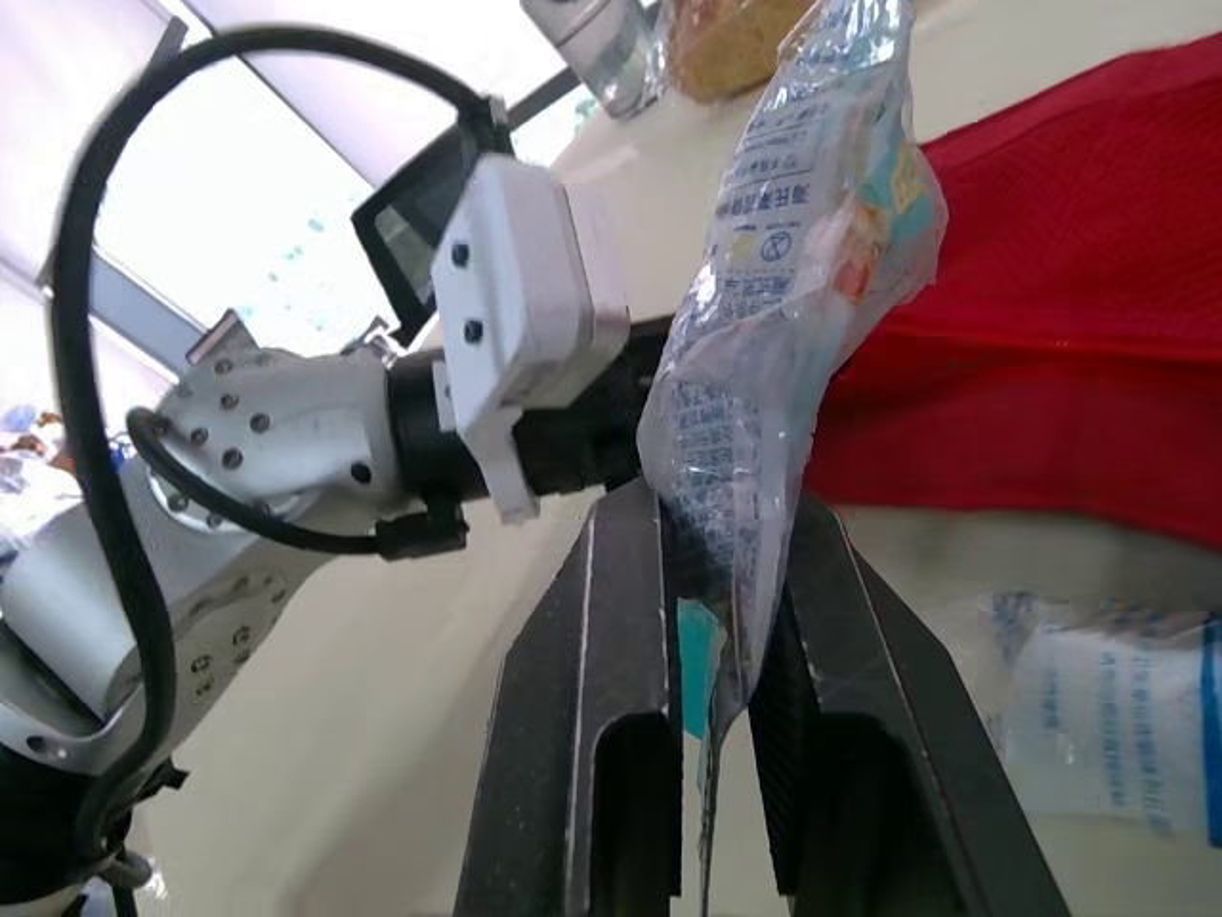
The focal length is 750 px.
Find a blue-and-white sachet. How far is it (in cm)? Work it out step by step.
Pixel: (1106, 715)
Edge pixels: (1097, 608), (1097, 814)
Span in the image = 814 - 608 = 206 px
Real span: about 4.3 cm
Depth = focal length * real span / span in the image = 750 * 4.3 / 206 = 15.7 cm
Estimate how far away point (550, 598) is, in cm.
6.8
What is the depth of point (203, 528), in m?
0.21
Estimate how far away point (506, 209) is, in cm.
15.7
